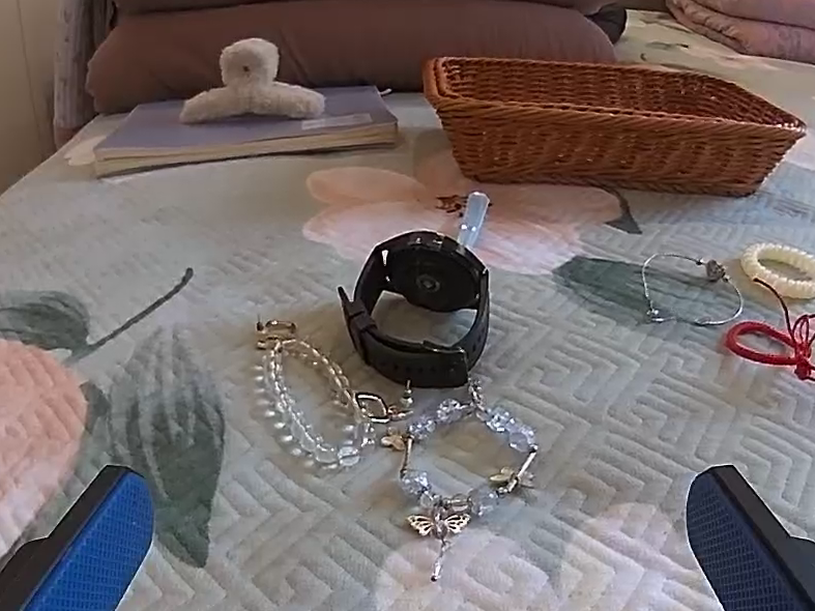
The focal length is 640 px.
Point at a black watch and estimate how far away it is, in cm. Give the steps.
Position in the image: (429, 271)
Edges: (413, 232), (413, 386)
Size in the image = 386 − 232 = 154 px
Physical size ≈ 6.9 cm
Distance = focal length × physical size / size in the image = 640 × 6.9 / 154 = 28.7 cm
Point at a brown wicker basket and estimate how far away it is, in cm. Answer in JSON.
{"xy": [636, 126], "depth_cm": 39.9}
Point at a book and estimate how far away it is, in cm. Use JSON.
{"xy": [153, 136], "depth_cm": 51.8}
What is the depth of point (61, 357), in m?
0.268
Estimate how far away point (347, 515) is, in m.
0.202
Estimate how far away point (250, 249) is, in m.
0.364
